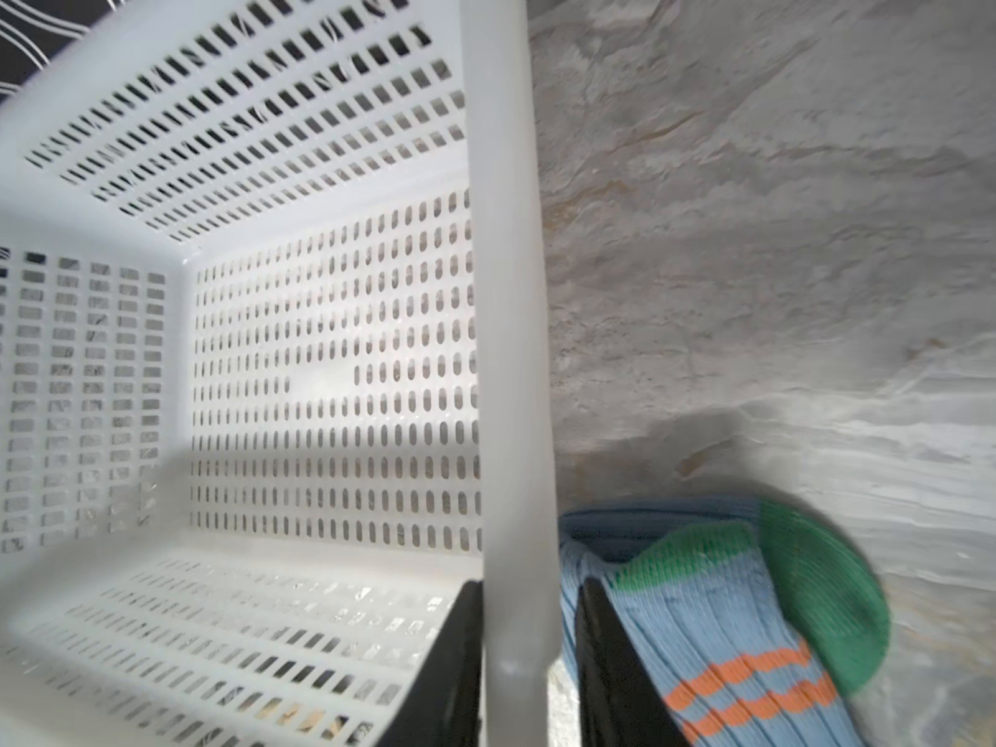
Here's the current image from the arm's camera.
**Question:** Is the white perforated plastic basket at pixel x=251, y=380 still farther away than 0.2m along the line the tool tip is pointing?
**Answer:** no

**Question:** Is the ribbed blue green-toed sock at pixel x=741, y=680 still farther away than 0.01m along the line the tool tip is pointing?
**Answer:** yes

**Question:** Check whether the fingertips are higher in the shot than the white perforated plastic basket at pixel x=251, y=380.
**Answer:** no

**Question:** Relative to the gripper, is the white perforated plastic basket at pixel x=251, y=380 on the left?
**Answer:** yes

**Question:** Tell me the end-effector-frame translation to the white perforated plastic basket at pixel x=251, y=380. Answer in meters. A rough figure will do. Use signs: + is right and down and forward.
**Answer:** [-0.18, 0.04, 0.17]

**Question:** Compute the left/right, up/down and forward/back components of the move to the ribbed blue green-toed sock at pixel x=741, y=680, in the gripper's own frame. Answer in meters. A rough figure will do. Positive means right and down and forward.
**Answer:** [0.07, 0.07, 0.03]

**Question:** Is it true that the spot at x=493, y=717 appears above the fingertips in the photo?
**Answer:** no

